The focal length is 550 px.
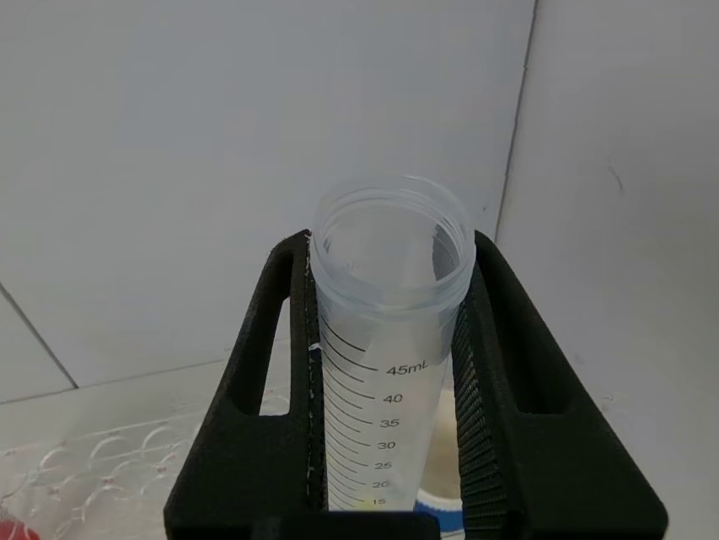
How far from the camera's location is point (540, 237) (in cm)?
41.0

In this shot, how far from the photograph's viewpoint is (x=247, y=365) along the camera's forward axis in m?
0.127

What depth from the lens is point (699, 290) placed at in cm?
26.2

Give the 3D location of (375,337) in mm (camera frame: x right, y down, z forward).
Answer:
(4, 18, 147)

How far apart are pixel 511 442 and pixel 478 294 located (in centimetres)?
4.8

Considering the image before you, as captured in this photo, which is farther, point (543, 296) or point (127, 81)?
point (543, 296)

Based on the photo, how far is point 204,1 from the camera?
29.9 cm

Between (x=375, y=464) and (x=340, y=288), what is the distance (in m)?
0.077

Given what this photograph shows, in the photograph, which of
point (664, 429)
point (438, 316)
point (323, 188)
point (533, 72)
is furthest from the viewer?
point (323, 188)

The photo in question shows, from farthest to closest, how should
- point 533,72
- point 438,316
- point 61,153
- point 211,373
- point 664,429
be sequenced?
point 211,373 → point 533,72 → point 61,153 → point 664,429 → point 438,316

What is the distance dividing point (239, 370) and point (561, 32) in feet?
0.972

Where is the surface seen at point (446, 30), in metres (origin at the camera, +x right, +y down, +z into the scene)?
(0.054, -0.149, 0.344)

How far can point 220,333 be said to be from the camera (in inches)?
19.39

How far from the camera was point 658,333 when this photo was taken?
0.980ft

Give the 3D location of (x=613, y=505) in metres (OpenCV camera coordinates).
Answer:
(0.043, 0.040, 0.094)

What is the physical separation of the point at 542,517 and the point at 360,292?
6.7 centimetres

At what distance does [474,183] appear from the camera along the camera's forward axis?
43.9 cm

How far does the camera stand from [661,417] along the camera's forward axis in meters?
0.309

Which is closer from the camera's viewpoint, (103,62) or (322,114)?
(103,62)

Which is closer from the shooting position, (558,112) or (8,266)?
(558,112)

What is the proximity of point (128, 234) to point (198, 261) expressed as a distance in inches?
2.24

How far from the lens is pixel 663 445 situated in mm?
312

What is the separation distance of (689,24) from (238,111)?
24.4 cm
